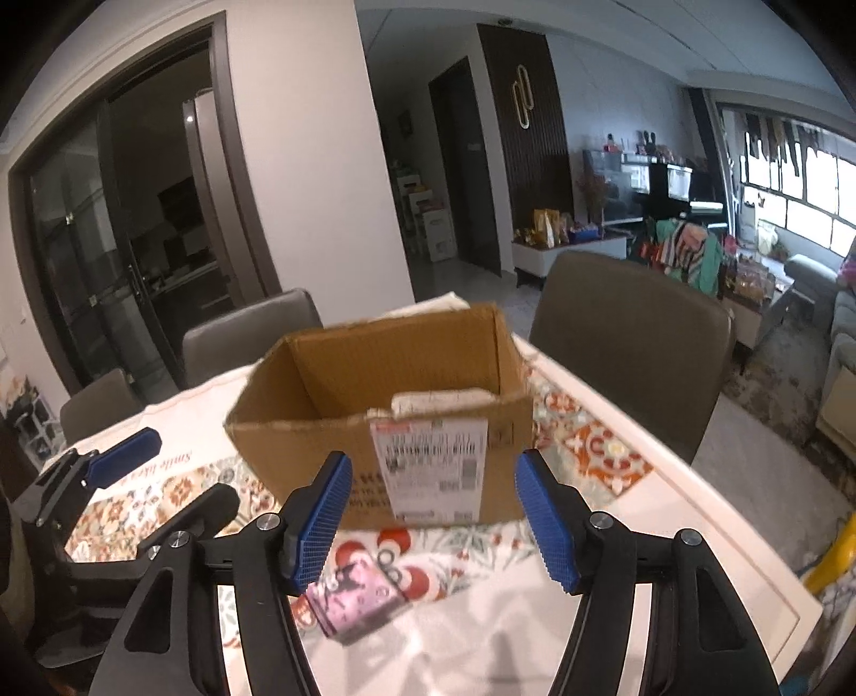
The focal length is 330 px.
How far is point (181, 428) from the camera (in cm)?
48.5
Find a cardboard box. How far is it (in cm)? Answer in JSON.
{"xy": [307, 397], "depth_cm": 36.7}
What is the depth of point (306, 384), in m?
0.361
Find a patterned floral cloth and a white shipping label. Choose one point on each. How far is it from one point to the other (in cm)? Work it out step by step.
Patterned floral cloth: at (432, 564), depth ≈ 25.1 cm
White shipping label: at (432, 462), depth ≈ 21.9 cm
Gap in the image plane ≈ 10.5 cm
Depth gap = 25.1 - 21.9 = 3.2 cm
Straight-line distance = √(gap in the image plane² + depth gap²) = √(10.5² + 3.2²) = 11.0 cm
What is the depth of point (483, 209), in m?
2.764
